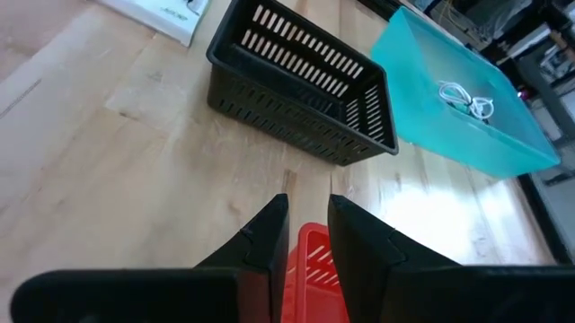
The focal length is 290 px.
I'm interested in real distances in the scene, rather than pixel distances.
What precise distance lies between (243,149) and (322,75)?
0.125 m

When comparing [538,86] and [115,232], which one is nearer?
[115,232]

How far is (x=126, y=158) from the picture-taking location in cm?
17.4

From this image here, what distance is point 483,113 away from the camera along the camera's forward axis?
1.544 ft

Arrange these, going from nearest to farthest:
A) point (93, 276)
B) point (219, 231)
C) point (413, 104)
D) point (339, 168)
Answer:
point (93, 276), point (219, 231), point (339, 168), point (413, 104)

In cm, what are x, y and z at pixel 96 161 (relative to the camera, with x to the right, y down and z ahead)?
(-10.8, 0.1, 16.5)

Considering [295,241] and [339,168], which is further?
[339,168]

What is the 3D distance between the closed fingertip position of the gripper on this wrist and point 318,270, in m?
0.082

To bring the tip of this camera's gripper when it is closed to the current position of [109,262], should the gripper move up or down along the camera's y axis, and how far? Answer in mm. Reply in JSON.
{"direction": "down", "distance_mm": 33}

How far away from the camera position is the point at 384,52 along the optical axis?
395 mm

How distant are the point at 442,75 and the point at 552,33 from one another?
3.793 m

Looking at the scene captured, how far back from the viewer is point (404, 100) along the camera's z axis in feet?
1.105

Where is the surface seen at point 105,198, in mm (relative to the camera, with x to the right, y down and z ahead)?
(-98, 21, 158)

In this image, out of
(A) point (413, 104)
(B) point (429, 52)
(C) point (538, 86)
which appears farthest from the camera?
(C) point (538, 86)

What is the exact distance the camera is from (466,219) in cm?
33.0

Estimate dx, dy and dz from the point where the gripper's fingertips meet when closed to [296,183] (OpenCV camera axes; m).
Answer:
(-0.003, 0.000, 0.122)

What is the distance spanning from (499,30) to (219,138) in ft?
16.454

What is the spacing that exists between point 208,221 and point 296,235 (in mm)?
63

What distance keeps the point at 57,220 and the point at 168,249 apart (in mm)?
55

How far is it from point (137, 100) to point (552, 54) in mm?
4256

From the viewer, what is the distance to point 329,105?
0.996 ft

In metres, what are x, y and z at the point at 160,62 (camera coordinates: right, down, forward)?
(-0.096, -0.075, 0.223)

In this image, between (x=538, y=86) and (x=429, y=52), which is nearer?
(x=429, y=52)

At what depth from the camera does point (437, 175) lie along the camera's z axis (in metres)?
0.345

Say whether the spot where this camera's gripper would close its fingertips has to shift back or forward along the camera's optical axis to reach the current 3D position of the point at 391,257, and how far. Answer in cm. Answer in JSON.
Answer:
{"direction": "back", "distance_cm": 4.4}

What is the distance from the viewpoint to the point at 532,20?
10.571ft

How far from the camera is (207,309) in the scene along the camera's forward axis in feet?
0.119
